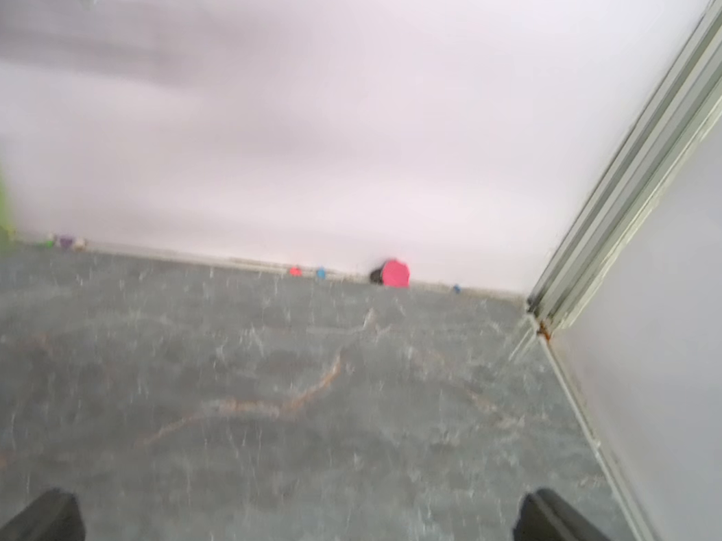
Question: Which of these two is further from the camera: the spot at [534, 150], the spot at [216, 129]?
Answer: the spot at [534, 150]

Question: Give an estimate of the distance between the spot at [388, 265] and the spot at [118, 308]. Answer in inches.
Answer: 11.4 inches

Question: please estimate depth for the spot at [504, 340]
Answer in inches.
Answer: 19.9 inches

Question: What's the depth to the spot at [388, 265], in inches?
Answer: 21.1 inches

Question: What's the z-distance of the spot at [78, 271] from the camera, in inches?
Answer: 16.4 inches

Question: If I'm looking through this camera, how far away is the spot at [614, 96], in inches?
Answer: 17.7 inches

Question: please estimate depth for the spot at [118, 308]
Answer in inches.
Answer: 15.7 inches

